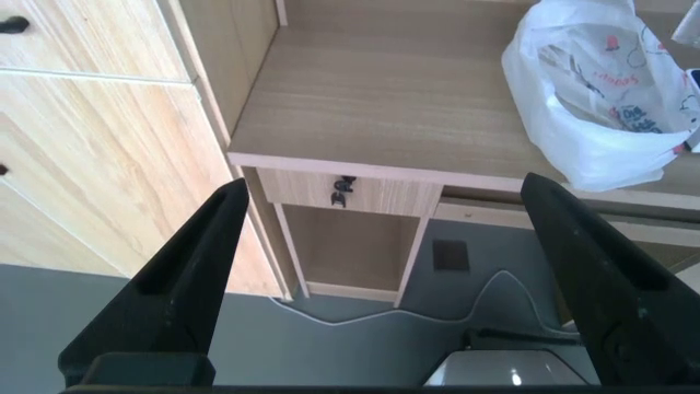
Is it more than 0.9 m from the camera to pixel (193, 59)? Return a boolean. false
Find the depth of pixel (435, 151). Answer in meters. Just the number. 0.500
nearer the camera? pixel (82, 106) or pixel (413, 24) pixel (82, 106)
